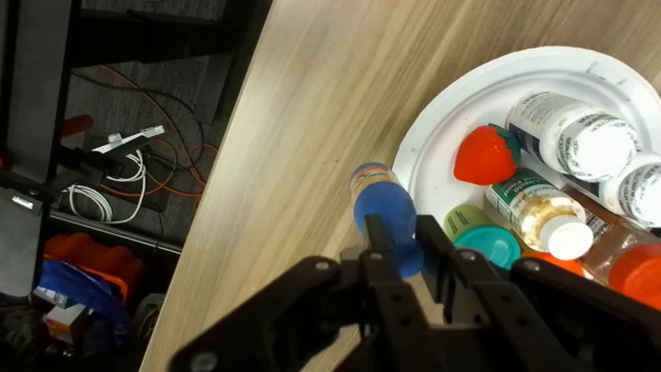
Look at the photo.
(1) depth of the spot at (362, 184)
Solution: 210 mm
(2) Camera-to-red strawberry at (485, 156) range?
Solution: 271 mm
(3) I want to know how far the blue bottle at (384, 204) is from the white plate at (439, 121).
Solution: 127 mm
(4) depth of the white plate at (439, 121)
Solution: 283 mm
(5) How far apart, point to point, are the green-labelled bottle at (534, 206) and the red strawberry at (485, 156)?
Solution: 47 mm
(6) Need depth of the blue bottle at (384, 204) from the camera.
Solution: 184 mm
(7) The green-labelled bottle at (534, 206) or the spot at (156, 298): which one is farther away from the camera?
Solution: the spot at (156, 298)
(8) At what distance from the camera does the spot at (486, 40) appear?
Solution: 280 mm
